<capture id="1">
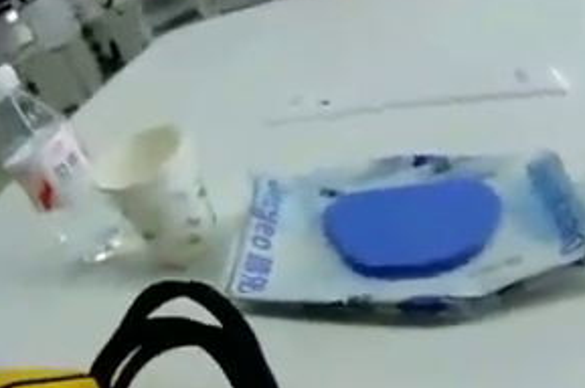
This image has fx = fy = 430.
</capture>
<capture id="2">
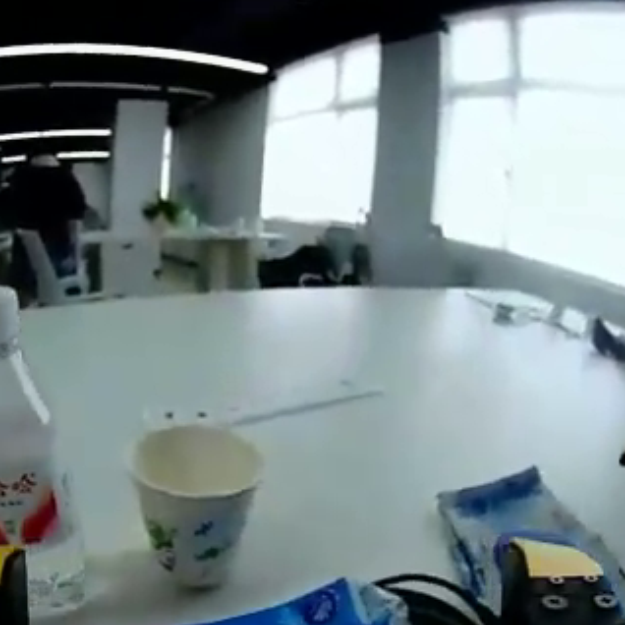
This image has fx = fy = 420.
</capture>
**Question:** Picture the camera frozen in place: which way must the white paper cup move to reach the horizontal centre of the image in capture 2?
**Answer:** Right.

